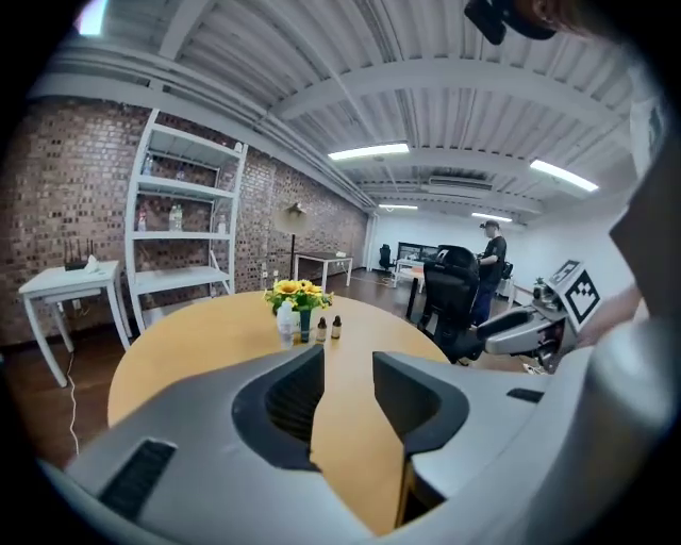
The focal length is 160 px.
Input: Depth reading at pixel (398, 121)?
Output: 6.2 ft
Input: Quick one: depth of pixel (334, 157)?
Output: 7.2 ft
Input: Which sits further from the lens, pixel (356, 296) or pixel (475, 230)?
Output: pixel (475, 230)
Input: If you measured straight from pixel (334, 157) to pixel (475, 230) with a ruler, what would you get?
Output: 16.5 ft
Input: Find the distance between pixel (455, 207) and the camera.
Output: 14.8 ft
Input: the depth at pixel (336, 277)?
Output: 15.3 ft
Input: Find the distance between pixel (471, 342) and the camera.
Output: 3.1 ft
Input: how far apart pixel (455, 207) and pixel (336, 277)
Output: 14.9 ft
